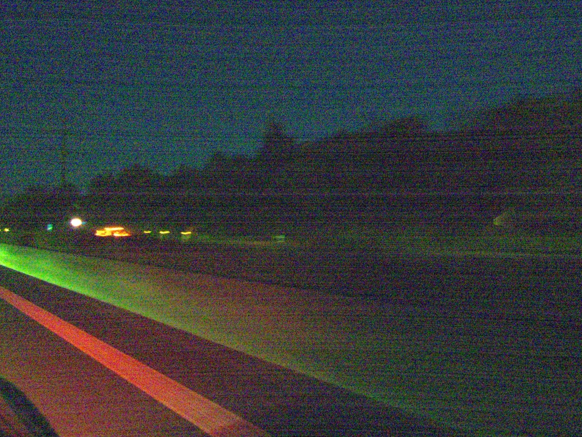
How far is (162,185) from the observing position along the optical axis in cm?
6476

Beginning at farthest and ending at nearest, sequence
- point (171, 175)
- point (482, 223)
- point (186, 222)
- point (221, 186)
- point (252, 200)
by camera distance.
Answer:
point (171, 175), point (221, 186), point (186, 222), point (252, 200), point (482, 223)

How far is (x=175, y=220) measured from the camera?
167 ft

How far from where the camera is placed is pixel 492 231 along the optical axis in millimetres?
22768

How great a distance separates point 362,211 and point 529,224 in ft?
43.1

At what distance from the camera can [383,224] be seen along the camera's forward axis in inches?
1120

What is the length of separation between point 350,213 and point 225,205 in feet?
62.3

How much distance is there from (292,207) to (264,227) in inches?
172

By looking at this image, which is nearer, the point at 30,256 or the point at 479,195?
the point at 30,256

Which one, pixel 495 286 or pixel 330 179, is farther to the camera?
pixel 330 179

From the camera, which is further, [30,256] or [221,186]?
[221,186]

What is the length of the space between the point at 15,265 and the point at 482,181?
2864cm

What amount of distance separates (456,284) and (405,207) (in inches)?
1057

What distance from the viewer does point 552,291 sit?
2653mm

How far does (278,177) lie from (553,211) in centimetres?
2745

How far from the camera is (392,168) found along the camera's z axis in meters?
33.7

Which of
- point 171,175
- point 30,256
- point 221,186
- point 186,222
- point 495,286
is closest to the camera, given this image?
point 495,286

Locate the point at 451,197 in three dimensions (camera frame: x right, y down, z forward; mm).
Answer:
(12375, -1598, 27497)

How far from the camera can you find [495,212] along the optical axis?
24807 millimetres

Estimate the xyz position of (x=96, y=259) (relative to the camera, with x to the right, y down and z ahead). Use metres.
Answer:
(-4.18, 0.86, 7.99)

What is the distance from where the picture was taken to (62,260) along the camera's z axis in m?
9.58

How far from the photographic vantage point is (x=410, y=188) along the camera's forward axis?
3094 centimetres

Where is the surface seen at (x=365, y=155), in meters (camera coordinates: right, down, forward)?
(6.86, -5.61, 32.98)
